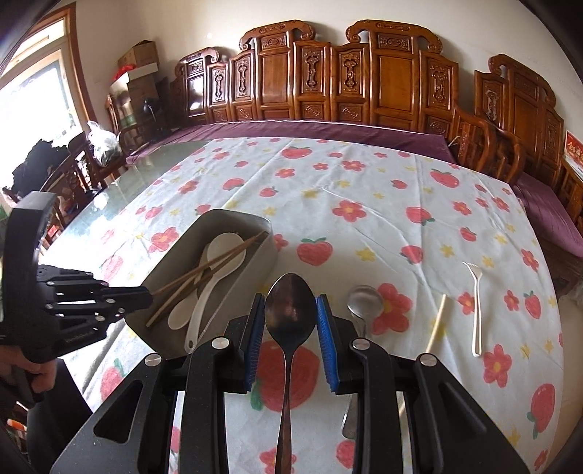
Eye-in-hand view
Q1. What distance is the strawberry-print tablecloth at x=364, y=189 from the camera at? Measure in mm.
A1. 402 mm

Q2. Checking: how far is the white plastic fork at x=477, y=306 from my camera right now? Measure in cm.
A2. 21.1 cm

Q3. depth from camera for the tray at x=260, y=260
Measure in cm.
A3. 25.9 cm

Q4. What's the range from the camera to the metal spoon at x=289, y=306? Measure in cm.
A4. 11.4 cm

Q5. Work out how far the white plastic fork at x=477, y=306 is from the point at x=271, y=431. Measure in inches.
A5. 11.2 in

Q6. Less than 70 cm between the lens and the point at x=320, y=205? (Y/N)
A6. Y

